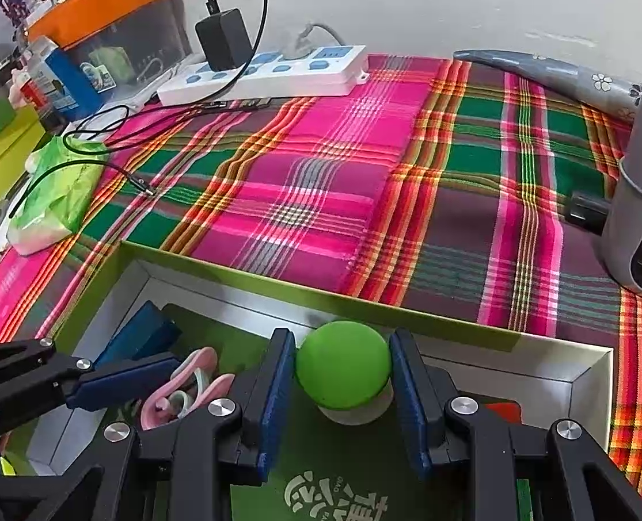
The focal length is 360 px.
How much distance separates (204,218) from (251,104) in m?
0.16

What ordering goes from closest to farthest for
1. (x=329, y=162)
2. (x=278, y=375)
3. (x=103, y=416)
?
1. (x=278, y=375)
2. (x=103, y=416)
3. (x=329, y=162)

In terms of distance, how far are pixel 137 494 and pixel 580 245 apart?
0.21 m

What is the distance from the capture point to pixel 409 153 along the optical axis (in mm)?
230

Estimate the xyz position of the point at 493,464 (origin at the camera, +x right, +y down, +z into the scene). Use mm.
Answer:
(34, 42, 57)

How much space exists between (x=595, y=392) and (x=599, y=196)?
13.5 cm

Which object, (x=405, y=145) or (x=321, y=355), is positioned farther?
(x=405, y=145)

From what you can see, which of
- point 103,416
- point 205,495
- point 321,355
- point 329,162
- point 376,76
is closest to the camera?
point 205,495

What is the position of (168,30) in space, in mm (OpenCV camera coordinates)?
(-279, -408, 494)

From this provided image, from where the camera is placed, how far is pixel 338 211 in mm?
206

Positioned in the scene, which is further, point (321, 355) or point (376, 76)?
point (376, 76)

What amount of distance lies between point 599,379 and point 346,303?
3.97 inches

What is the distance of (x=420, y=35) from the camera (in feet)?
1.35

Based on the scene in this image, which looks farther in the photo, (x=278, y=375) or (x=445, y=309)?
(x=445, y=309)

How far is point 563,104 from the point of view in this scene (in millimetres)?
238

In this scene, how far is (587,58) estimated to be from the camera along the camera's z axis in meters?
0.32

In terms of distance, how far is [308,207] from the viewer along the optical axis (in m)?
0.21

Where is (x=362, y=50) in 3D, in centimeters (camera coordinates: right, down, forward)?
(3.9, -20.8, 30.6)

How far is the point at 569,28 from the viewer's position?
0.30 m

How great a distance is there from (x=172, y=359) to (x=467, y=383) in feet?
0.40

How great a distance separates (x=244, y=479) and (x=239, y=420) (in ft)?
0.05

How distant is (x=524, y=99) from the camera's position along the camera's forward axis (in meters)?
0.25

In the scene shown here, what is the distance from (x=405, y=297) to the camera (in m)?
0.16
